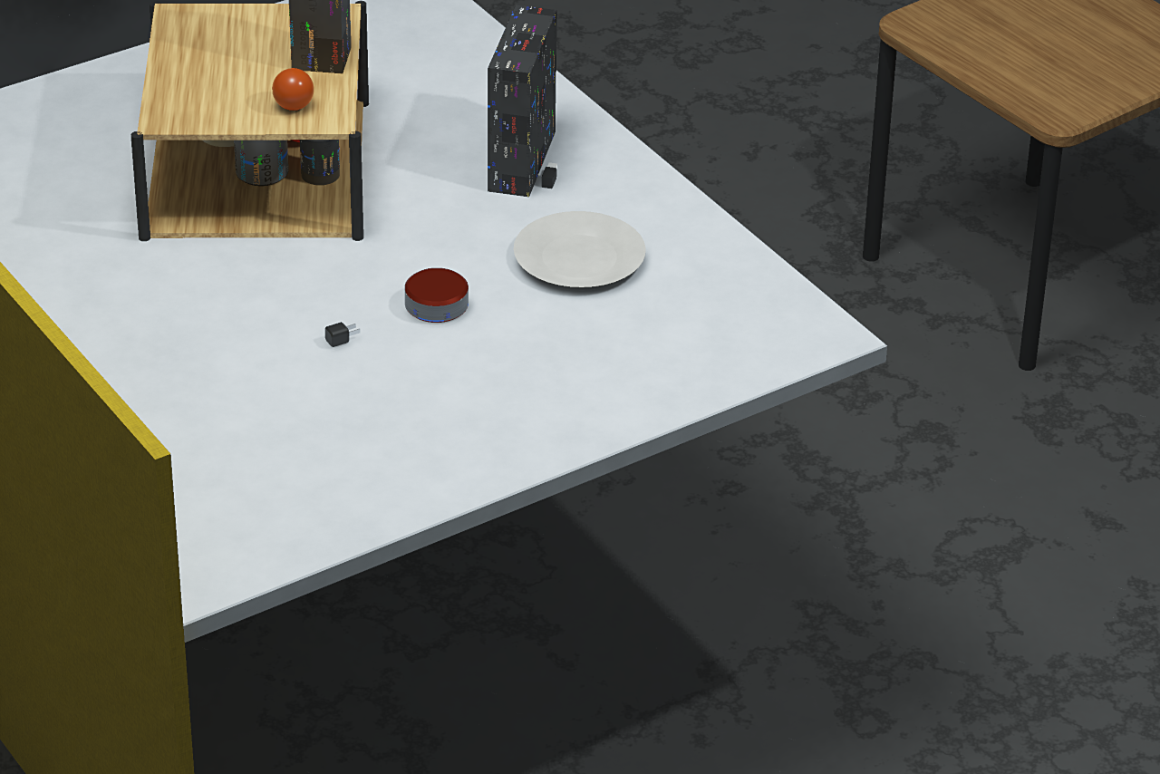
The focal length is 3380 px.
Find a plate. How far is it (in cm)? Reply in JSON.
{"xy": [579, 248], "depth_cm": 461.3}
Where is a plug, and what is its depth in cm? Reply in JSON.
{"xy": [549, 176], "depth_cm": 472.6}
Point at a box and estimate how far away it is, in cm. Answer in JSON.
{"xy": [521, 101], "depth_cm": 462.3}
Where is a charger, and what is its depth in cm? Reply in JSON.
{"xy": [339, 333], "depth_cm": 442.1}
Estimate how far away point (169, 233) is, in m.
4.619
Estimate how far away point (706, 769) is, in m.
4.717
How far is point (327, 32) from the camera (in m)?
4.611
